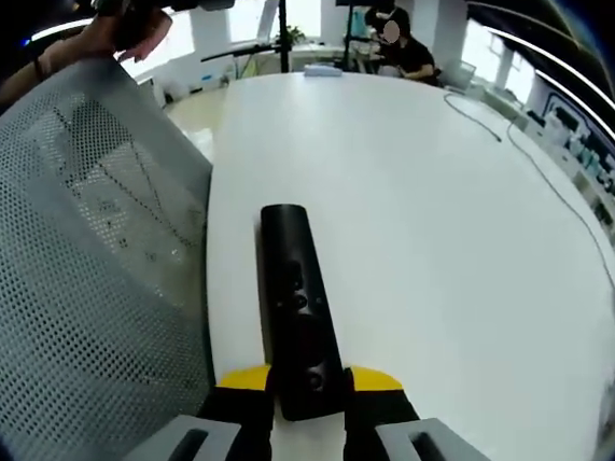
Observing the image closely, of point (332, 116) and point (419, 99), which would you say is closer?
point (332, 116)

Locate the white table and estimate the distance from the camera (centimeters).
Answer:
[425,195], 21.9 centimeters

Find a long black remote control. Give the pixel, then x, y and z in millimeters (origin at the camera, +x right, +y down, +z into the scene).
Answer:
(296, 292), at (-6, 34, 124)

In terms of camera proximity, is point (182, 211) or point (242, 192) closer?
point (182, 211)

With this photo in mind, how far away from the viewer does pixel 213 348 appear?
0.121 m

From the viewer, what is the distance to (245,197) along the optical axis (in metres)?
0.211

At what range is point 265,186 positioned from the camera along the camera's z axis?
221 millimetres

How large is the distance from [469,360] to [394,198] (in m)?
0.159

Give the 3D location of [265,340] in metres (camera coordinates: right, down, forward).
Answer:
(-0.026, 0.067, 0.127)

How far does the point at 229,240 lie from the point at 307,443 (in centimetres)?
15.6

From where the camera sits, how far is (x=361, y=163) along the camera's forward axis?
0.251 m

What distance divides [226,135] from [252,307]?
0.270 m

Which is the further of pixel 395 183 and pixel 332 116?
pixel 332 116

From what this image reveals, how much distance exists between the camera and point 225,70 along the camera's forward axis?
3078 mm

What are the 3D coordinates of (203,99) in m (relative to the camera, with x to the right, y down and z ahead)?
(-1.645, -2.159, 2.952)

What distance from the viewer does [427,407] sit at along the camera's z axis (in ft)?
0.309

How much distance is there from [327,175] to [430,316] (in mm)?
165

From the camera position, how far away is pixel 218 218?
0.635ft

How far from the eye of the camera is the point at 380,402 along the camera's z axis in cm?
6.4
